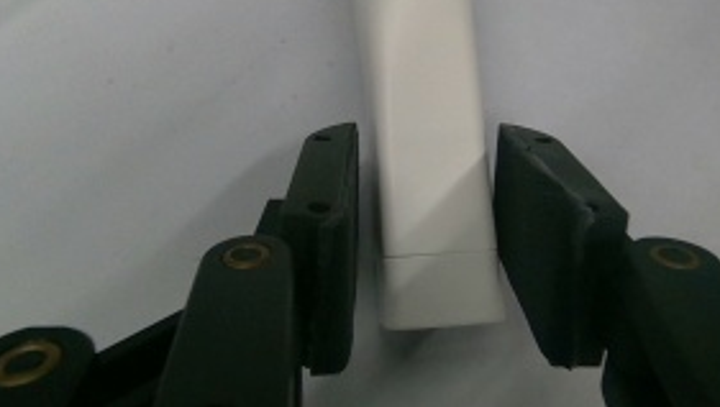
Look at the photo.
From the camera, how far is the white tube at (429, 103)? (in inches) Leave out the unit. 3.4
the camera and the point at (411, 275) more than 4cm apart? Yes.
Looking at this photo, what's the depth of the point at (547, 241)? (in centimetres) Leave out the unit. 7.8
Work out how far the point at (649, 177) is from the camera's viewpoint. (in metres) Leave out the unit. 0.115
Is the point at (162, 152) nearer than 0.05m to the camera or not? No.
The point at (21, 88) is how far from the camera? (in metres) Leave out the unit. 0.115
